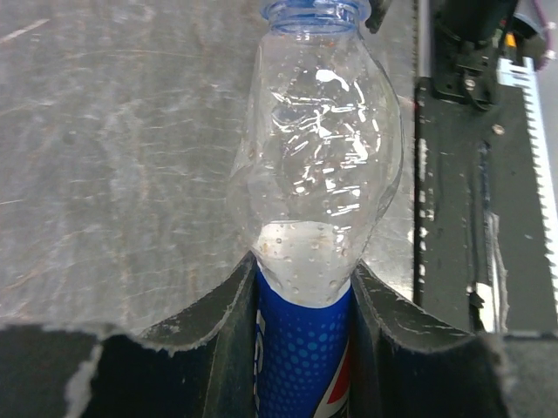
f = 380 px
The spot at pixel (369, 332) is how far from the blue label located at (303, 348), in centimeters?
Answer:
approx 3.1 centimeters
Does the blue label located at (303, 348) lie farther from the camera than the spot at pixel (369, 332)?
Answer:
Yep
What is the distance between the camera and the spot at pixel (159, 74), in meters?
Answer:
0.364 meters or so.
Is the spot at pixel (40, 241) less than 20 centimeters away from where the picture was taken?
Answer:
Nope
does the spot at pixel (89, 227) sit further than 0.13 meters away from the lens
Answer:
Yep
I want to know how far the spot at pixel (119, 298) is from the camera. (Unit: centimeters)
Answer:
I'd estimate 28.2 centimeters.
